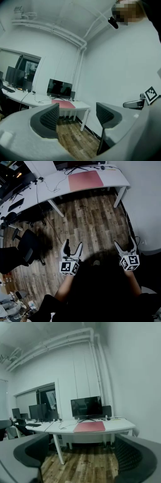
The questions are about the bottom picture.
Looking at the picture, what's the actual width of the monitor at (86, 407)? Give it in cm.
about 35.8 cm

What's the z-distance of the monitor at (86, 407) from the camera? Give it in cm.
about 134.0 cm

real length of the monitor at (86, 407)? Give it in cm.
about 60.9 cm

